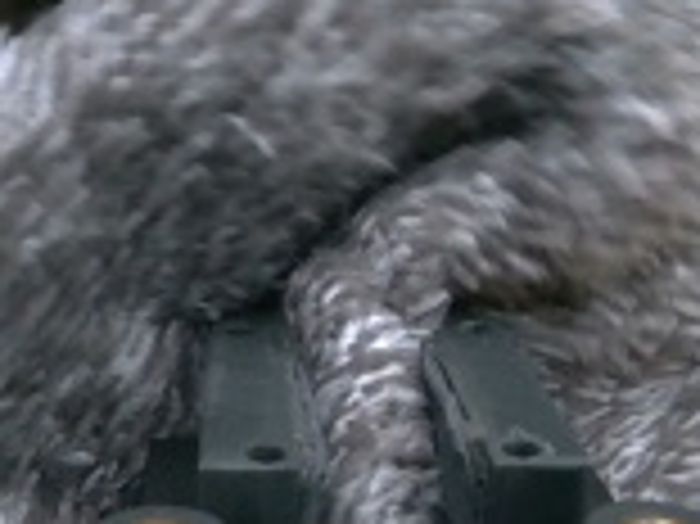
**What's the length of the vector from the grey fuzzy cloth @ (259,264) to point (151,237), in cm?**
It's about 1 centimetre.

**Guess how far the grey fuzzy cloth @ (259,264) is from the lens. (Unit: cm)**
Depth: 9 centimetres.

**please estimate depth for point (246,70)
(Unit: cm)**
Approximately 8 centimetres.

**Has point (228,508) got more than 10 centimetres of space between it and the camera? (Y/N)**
N

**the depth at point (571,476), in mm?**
75 millimetres from the camera.

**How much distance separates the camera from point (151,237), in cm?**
Looks like 8 centimetres.

